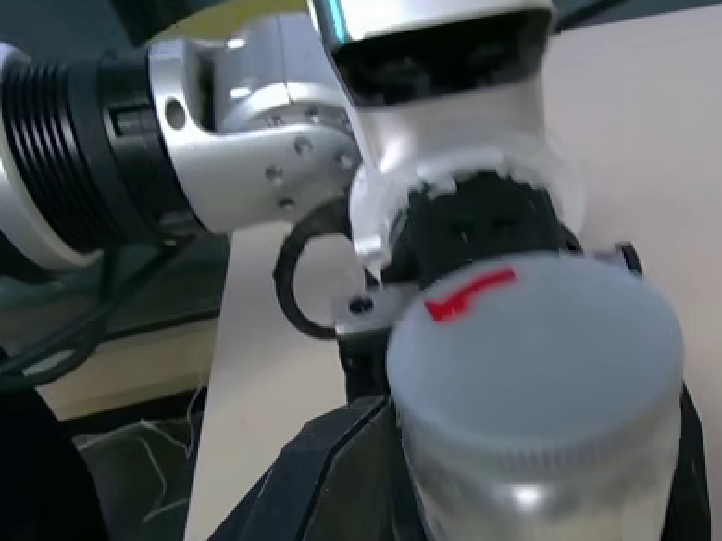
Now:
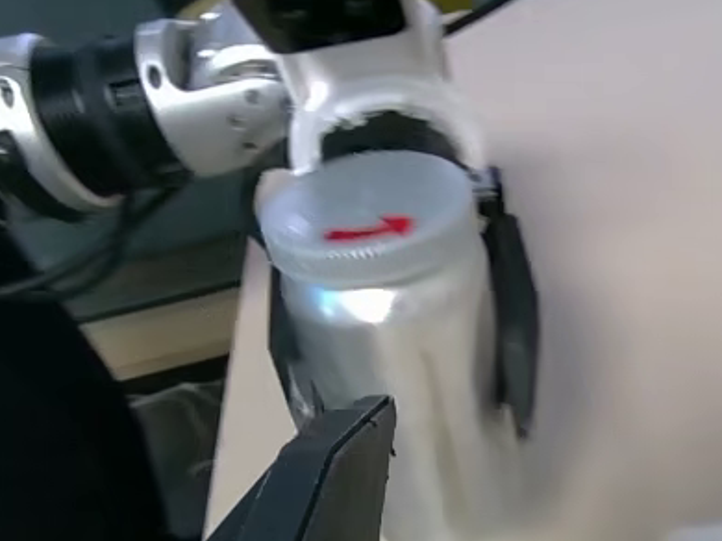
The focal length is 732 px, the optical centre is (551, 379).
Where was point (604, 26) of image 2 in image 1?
[625, 66]
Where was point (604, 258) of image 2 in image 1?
hidden
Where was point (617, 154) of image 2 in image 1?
[657, 205]
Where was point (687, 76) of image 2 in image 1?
out of view
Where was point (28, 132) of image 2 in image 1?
out of view
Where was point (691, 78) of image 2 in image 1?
out of view
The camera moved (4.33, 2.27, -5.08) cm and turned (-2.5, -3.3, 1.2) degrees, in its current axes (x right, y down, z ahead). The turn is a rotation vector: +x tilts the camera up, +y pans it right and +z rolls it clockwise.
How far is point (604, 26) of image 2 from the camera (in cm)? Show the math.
Match in image 1: (625, 66)
Lens distortion: small
With the camera's turn undone = (625, 66) rotated by (2.5, 3.3, -1.2) degrees = (663, 23)
Shift in x = 663 - 604 = 59 px
Pixels from centre = 663 - 551 = 112 px
Depth = (focal length * move right - pixels from centre * move ahead) / shift = (732 * 4.33 - 112 * (-5.08)) / 59 = (3169.56 - (-568.96)) / 59 = 3738.52 / 59 = 63.4 cm
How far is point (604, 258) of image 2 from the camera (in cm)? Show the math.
Match in image 1: hidden, so can't triangulate
Estimated depth ≈ 41.7 cm
